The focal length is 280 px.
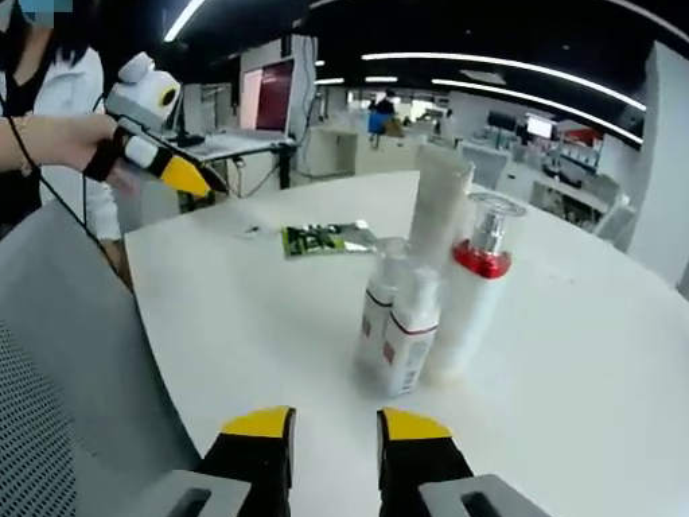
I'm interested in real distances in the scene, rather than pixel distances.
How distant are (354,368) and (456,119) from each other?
5976 mm

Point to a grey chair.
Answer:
[30,400]

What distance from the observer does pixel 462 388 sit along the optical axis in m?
0.23

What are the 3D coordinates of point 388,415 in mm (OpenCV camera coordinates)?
(18, 60, 97)

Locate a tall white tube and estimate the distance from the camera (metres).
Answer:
(438, 218), 0.198 metres

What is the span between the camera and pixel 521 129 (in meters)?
4.26

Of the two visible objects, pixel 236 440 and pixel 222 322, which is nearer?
pixel 236 440

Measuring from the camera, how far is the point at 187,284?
34.3cm

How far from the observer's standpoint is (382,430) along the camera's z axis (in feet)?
0.29

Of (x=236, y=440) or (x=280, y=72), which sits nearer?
(x=236, y=440)

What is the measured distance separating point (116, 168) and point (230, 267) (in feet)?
0.71

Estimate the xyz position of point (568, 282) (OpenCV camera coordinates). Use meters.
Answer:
(0.441, 0.036, 0.430)

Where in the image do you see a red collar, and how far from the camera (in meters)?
[482, 261], 0.174 meters

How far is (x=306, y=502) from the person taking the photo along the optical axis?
0.14 m

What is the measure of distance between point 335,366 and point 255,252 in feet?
0.83

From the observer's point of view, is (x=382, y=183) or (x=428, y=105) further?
(x=428, y=105)

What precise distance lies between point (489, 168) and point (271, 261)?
182.7cm

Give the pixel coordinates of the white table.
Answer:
[582,374]

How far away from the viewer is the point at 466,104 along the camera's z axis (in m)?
4.73

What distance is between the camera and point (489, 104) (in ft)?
14.83

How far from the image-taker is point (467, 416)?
0.20 meters
